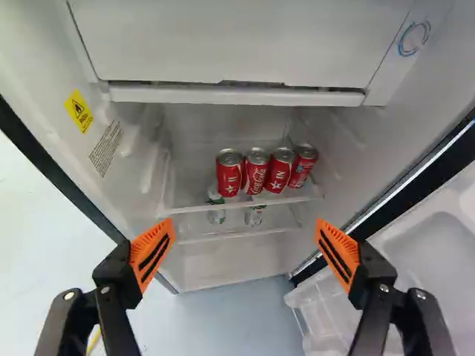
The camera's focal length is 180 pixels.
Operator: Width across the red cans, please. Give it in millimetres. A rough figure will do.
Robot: Roughly 44mm.
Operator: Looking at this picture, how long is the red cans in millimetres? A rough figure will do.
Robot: Roughly 107mm.
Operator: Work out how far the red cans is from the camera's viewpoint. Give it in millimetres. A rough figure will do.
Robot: Roughly 368mm.
